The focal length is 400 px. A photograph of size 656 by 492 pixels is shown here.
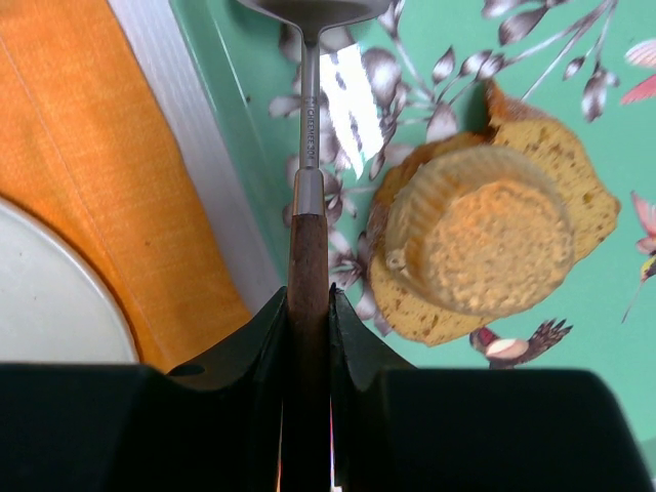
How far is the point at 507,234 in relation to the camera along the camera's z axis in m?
0.134

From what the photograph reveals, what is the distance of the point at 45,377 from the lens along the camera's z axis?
33 millimetres

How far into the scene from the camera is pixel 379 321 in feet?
0.694

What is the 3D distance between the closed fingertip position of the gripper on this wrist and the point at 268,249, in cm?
5.2

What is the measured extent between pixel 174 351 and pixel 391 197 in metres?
0.129

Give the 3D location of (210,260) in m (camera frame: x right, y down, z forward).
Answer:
(-0.055, 0.004, 0.187)

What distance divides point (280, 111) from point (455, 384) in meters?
0.162

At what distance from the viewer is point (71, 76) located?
0.158m

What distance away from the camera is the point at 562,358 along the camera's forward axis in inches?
9.12

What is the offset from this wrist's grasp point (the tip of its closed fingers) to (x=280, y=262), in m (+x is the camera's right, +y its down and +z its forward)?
(-0.017, -0.011, 0.046)

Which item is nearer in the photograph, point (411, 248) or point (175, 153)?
point (411, 248)

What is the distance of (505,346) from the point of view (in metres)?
0.225

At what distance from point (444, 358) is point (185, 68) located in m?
0.193

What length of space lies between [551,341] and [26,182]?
0.900ft

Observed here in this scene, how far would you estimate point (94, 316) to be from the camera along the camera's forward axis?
18.5 centimetres

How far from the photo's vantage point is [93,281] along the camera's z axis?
176mm

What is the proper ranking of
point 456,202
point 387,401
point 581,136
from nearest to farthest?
point 387,401 < point 456,202 < point 581,136

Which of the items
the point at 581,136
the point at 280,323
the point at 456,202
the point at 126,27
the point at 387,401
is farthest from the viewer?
the point at 581,136

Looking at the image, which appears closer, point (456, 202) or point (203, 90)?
point (456, 202)

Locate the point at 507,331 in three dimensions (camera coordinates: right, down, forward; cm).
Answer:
(9.9, 4.4, 22.1)

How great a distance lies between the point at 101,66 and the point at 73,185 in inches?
1.98

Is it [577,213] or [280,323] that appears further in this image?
[577,213]

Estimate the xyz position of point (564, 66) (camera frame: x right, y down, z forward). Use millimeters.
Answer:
(106, -84, 179)

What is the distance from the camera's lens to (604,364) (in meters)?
0.237

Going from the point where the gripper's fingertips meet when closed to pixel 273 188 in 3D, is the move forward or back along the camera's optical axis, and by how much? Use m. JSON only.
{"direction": "forward", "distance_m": 0.034}

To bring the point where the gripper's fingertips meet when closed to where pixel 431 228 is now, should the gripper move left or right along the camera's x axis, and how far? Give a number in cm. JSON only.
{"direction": "right", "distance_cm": 4.0}
